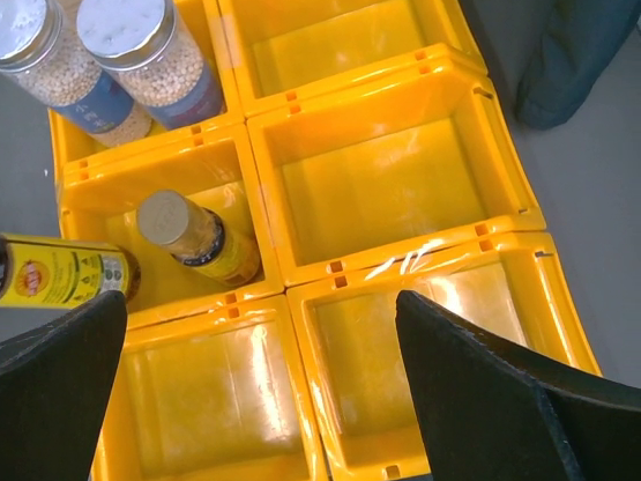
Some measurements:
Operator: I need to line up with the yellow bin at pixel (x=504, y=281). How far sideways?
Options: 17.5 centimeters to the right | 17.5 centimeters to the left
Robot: 17.5 centimeters to the right
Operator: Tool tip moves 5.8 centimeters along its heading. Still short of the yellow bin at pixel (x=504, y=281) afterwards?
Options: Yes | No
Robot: Yes
